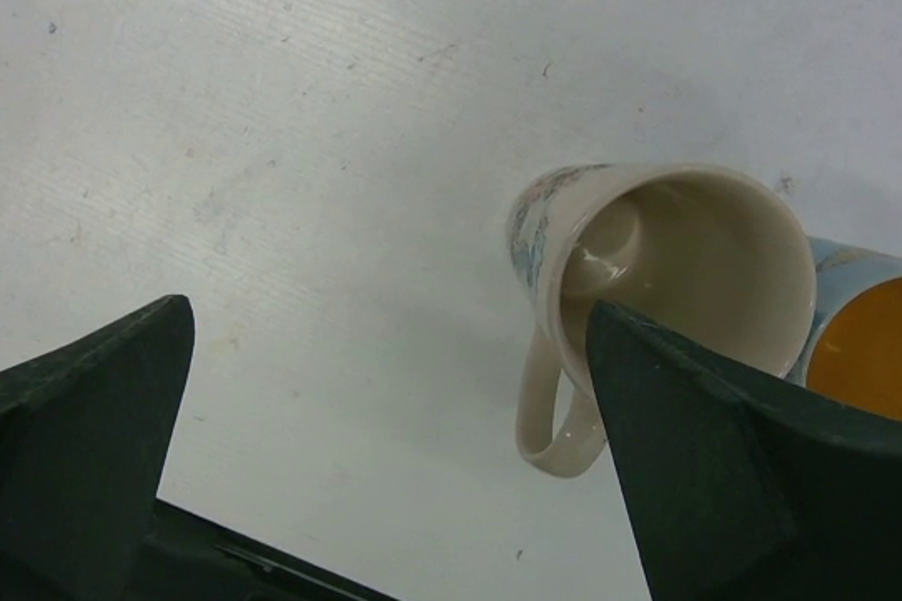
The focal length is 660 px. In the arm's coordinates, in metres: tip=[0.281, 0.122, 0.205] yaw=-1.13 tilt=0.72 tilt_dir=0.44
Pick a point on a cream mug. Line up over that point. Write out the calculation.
Cream mug: at (689, 248)
Spot straight below the gripper: (392, 210)
Offset right in the image ~ 0.137 m
Offset up in the image ~ -0.010 m
Image right, in the arm's axes = (cos(yaw), sin(yaw)) = (cos(-1.13), sin(-1.13)) = (0.427, -0.904)
Image up, in the arm's axes = (-sin(yaw), cos(yaw)) = (0.904, 0.427)
Move = offset right * image right + offset up * image up = 0.137 * (0.427, -0.904) + (-0.010) * (0.904, 0.427) = (0.049, -0.128) m
Goal = tip + move = (0.281, 0.122) + (0.049, -0.128) = (0.330, -0.006) m
Length of the move = sqrt(0.049**2 + (-0.128)**2) = 0.137 m
Lined up before the move (within 0.02 m)? 0.137 >= 0.02, so no
